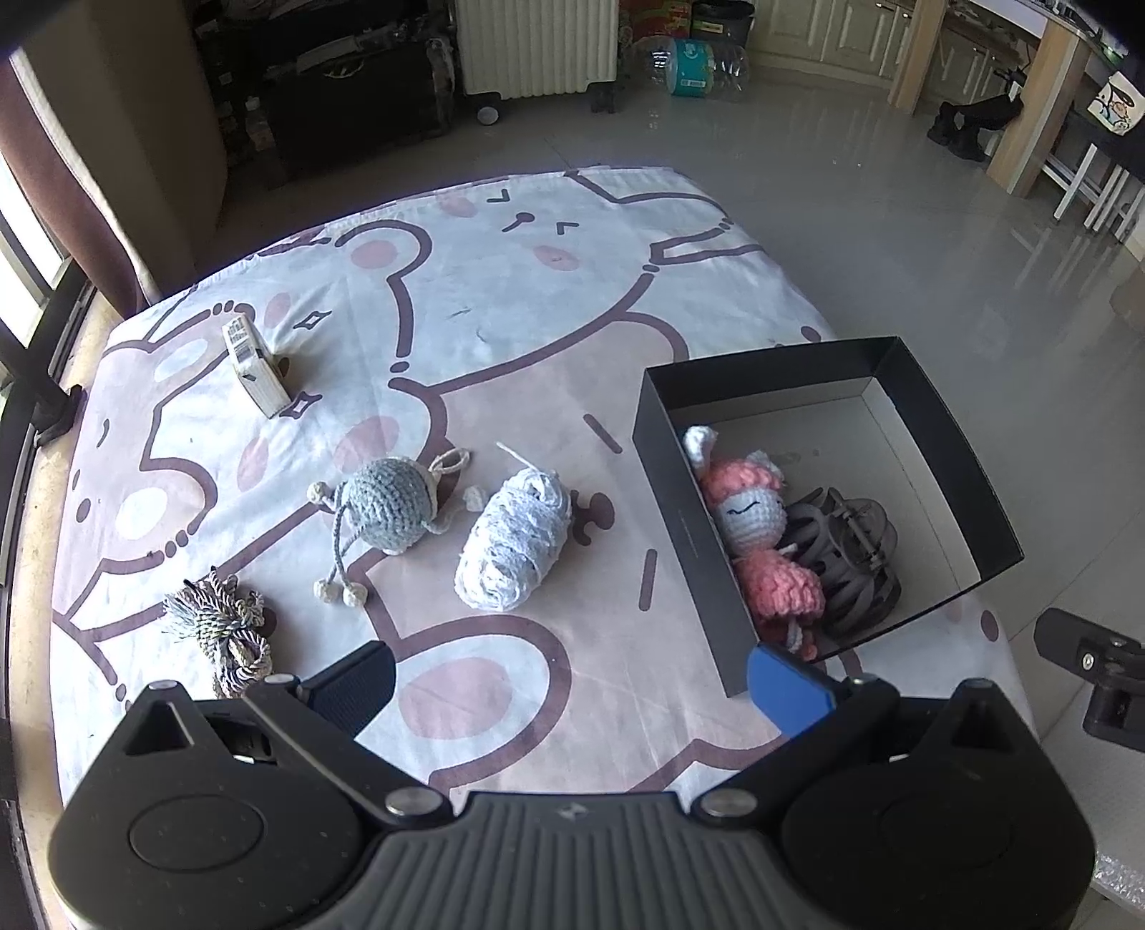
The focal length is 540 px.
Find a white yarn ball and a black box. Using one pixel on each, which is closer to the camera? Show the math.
White yarn ball: pixel (519, 534), depth ≈ 27.3 cm
Black box: pixel (849, 415), depth ≈ 35.7 cm
Depths: 27.3 < 35.7
Closer: white yarn ball
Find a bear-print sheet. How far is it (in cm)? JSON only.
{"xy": [510, 311], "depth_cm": 39.6}
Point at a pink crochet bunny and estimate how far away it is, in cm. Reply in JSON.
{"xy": [785, 599], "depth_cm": 23.9}
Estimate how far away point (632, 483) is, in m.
0.330
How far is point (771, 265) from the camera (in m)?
0.440
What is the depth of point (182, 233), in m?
0.562
